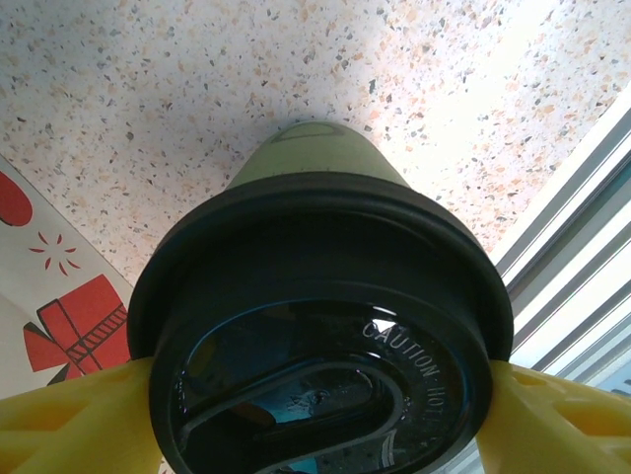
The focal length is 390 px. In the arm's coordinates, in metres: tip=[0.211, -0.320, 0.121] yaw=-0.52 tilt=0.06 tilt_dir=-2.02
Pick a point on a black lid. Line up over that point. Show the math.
Black lid: pixel (320, 326)
Spot straight below the gripper: (320, 377)
Offset right in the image ≈ 0.000 m
Offset up in the image ≈ 0.026 m
Image right, in the arm's axes = (cos(yaw), sin(yaw)) = (cos(-0.52), sin(-0.52)) = (0.868, -0.497)
Image up, in the arm's axes = (-sin(yaw), cos(yaw)) = (0.497, 0.868)
Move = offset right · image right + offset up · image up = 0.000 · (0.868, -0.497) + 0.026 · (0.497, 0.868) = (0.013, 0.023) m
Target = tip + move = (0.211, -0.320) + (0.013, 0.023) = (0.224, -0.297) m
Distance to move = √(0.013² + 0.023²) = 0.026 m
Already lined up (within 0.02 m)? 0.026 ≥ 0.02, so no
